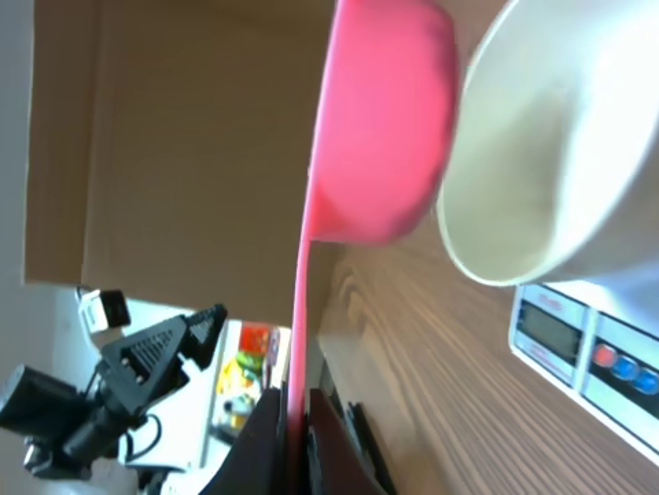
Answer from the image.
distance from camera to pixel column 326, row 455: 6.5 cm
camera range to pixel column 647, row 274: 22.7 cm
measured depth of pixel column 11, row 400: 39.5 cm
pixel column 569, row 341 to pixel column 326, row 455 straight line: 27.6 cm
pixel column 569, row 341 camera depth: 29.3 cm
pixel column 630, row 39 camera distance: 24.1 cm
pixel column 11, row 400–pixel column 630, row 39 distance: 54.3 cm
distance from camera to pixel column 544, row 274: 20.1 cm
